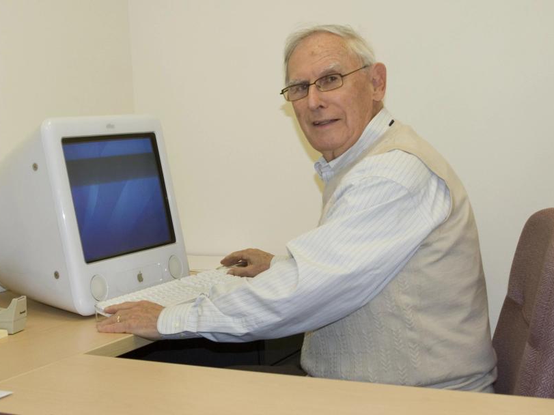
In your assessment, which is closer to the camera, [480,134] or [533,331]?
[533,331]

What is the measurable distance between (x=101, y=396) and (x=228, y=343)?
2.92 feet

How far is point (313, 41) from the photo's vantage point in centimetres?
171

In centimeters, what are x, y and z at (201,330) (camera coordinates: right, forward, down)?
(-16, 139, 26)

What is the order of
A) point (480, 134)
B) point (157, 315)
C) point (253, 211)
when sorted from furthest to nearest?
point (253, 211), point (480, 134), point (157, 315)

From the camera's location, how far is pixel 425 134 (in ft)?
7.02

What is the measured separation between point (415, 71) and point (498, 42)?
0.26m

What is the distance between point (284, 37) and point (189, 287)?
1.02m

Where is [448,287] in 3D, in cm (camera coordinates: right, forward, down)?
(37, 143, 17)

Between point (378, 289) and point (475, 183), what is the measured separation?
0.84 meters

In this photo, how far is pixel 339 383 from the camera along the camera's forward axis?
107cm

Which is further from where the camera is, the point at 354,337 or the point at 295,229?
the point at 295,229

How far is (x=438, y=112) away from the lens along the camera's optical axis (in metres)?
2.11

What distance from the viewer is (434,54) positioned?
6.85ft

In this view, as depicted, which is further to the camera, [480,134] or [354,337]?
[480,134]

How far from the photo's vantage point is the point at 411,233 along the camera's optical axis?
53.6 inches

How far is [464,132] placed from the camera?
2082 millimetres

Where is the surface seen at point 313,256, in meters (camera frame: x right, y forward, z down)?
(0.07, 1.35, 0.10)

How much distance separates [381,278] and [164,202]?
0.77 m

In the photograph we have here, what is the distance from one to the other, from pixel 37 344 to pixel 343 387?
70 centimetres

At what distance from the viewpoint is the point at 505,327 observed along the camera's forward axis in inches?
61.8

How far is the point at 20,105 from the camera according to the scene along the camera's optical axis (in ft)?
6.79

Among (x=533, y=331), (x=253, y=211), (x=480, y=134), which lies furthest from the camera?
(x=253, y=211)
